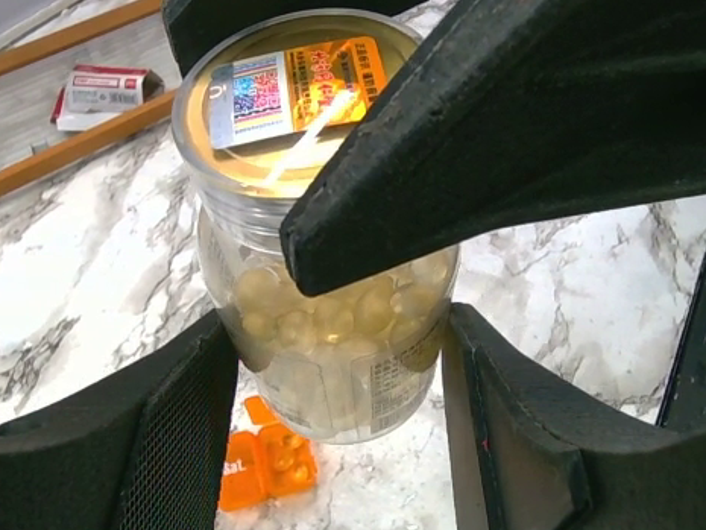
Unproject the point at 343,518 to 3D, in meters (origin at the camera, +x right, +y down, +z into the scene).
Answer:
(-0.005, 0.144, 0.342)

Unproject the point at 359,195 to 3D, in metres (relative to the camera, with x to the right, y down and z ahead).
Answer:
(0.001, -0.008, 0.065)

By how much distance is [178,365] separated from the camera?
4.04 inches

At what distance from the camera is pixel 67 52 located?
0.611 meters

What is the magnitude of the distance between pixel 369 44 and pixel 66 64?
618 millimetres

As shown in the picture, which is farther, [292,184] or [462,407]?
[462,407]

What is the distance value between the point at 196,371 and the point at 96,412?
27 millimetres

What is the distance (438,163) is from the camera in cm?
6.5

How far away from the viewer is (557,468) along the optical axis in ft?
0.208

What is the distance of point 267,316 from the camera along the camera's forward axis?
101 millimetres

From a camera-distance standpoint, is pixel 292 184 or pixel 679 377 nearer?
pixel 292 184

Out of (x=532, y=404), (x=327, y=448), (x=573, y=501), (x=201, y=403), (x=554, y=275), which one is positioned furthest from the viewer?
(x=554, y=275)

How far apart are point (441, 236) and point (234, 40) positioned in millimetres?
45

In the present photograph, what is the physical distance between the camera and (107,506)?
7.3 cm

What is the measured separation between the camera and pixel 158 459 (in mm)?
90

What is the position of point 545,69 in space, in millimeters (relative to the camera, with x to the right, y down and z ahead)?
(20, -20, 61)

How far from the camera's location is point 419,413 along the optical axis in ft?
1.236

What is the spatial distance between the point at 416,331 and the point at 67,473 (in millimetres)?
61

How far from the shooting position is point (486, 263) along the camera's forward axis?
1.453ft

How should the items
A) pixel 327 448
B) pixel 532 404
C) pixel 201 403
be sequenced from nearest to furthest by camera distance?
pixel 532 404, pixel 201 403, pixel 327 448

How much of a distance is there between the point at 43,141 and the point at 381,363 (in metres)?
0.530

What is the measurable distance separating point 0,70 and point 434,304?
63.3 cm

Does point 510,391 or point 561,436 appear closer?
point 561,436
